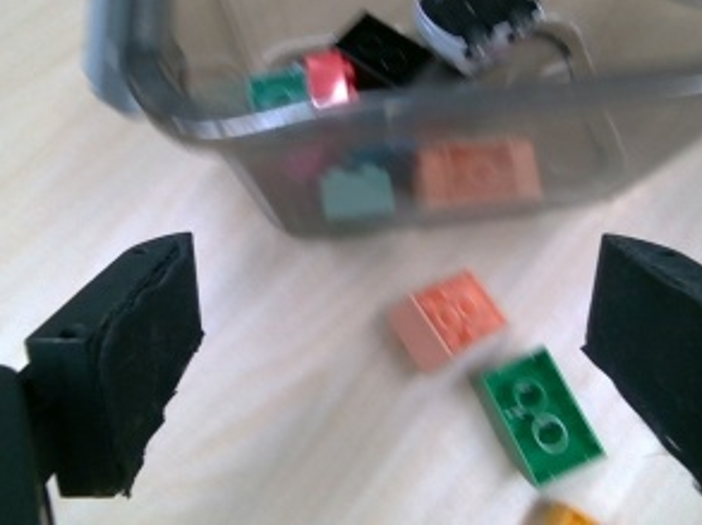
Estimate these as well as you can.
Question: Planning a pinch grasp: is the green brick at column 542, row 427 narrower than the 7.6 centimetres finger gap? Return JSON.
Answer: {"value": true}

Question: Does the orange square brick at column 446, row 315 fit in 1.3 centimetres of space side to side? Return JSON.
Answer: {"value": false}

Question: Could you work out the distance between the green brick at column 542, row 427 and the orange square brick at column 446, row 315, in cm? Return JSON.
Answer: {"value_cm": 6.1}

